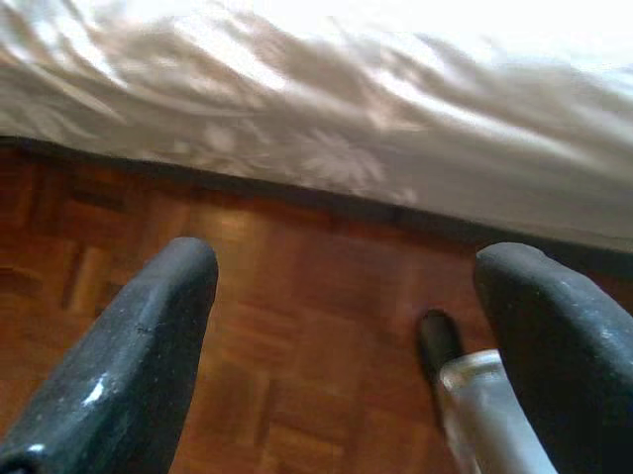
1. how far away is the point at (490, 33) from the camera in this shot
About 0.279 meters from the camera.
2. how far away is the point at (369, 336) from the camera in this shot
About 0.704 meters from the camera.
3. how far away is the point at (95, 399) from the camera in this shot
About 0.054 meters from the camera.
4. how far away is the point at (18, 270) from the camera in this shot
About 0.873 meters from the camera.
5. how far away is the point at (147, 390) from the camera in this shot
About 0.061 meters from the camera.
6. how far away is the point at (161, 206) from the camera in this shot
About 0.837 meters from the camera.
